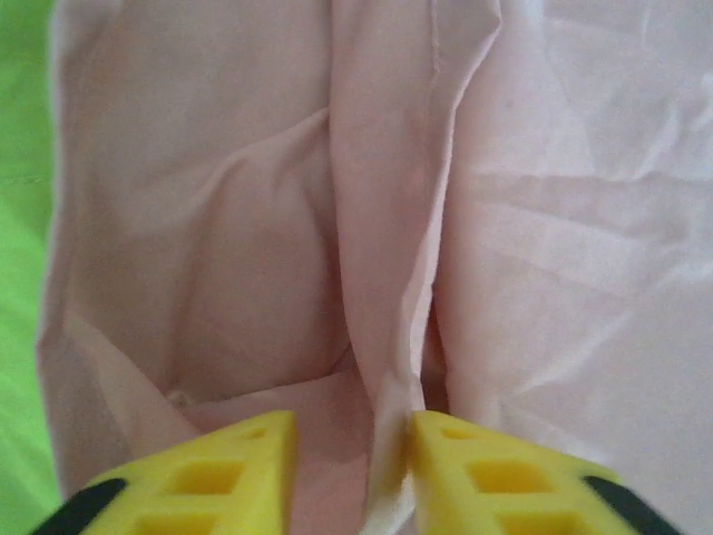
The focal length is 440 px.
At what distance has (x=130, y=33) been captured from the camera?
105 mm

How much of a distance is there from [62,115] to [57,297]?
43 mm

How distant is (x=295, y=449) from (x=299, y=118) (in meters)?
0.086

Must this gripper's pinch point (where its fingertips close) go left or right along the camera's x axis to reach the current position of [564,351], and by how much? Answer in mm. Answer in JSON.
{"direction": "right", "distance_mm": 73}

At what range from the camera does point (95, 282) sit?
10.9 cm

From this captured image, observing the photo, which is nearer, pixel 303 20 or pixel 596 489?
pixel 596 489

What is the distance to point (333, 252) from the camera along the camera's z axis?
0.129 m

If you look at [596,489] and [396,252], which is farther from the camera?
[396,252]

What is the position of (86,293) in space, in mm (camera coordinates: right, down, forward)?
(-66, 6, 108)

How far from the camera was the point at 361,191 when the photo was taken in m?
0.122

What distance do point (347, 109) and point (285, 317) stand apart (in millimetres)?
61

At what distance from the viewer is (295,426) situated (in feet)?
0.295

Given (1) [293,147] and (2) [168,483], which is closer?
(2) [168,483]

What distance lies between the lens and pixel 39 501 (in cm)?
11.2

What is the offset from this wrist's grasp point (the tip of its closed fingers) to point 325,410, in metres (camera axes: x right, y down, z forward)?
(-0.008, 0.004, 0.030)

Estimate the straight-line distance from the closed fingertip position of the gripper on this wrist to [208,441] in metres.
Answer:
0.031

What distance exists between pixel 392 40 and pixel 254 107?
4.2 cm

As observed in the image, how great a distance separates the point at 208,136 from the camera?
118mm

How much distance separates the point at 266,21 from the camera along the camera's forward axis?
0.387 feet

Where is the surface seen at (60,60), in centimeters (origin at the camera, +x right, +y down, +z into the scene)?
(-6.5, -4.7, 9.7)

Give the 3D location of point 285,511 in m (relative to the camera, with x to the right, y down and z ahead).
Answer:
(-0.012, 0.045, 0.081)

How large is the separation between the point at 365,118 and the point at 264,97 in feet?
0.093

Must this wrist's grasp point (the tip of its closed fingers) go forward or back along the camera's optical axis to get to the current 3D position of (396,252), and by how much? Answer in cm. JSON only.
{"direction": "forward", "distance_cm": 2.8}

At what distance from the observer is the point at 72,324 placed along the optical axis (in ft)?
0.352

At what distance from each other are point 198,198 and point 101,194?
2.3cm
